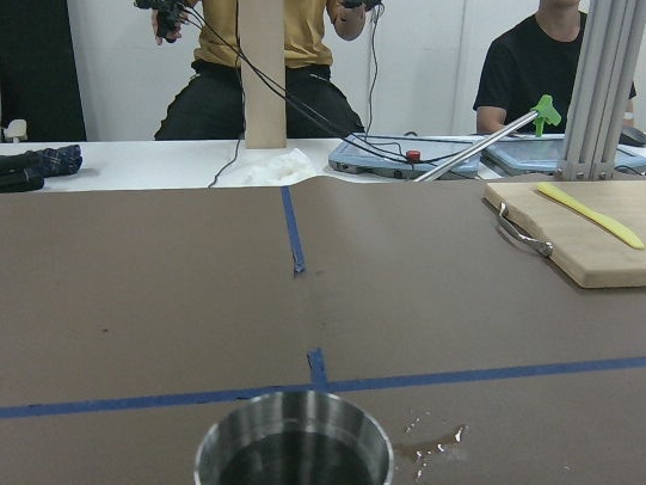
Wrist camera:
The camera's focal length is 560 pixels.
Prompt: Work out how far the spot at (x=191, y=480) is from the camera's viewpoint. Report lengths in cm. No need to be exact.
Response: About 27 centimeters.

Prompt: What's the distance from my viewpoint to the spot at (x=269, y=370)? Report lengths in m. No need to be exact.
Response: About 0.35 meters.

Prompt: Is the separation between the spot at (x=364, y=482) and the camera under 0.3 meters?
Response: Yep.

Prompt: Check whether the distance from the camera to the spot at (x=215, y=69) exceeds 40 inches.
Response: Yep.

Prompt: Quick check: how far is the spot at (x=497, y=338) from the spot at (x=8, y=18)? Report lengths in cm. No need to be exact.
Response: About 233 centimeters.

